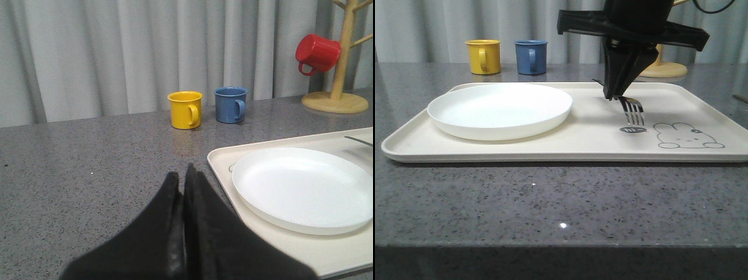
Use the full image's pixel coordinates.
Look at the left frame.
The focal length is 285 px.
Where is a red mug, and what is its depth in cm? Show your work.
Location: (317, 54)
Opposite edges: (296, 50), (336, 62)
Size in the image = sqrt((336 - 296)^2 + (62 - 50)^2) = 42 px
Real size ≈ 10.0 cm
Depth = focal length * real size / size in the image = 285 * 10.0 / 42 = 67.9 cm
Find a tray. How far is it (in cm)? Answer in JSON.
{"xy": [224, 169], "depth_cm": 46.4}
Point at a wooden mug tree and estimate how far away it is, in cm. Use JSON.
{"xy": [339, 70], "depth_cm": 71.2}
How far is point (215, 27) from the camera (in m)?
0.728
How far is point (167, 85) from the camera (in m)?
0.762
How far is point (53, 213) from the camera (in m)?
0.382
